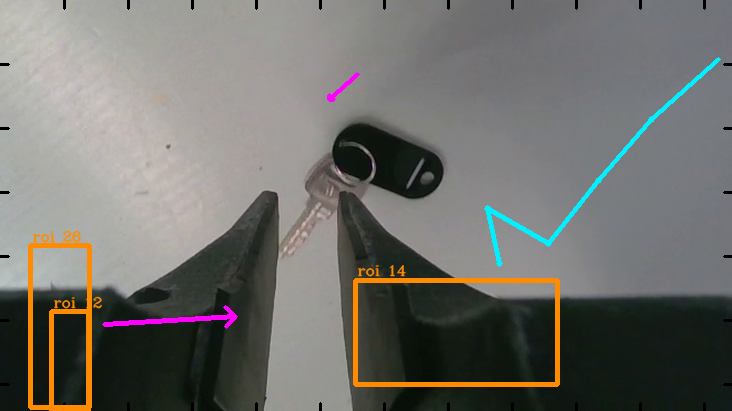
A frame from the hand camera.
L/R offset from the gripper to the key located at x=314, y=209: right 0.3 cm
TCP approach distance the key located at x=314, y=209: 2.4 cm
